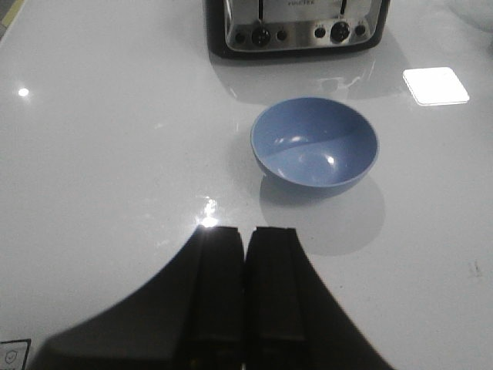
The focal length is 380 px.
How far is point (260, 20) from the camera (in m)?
0.532
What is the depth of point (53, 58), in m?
0.594
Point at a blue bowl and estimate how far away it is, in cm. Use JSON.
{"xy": [313, 142], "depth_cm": 46.1}
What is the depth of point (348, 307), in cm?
34.5
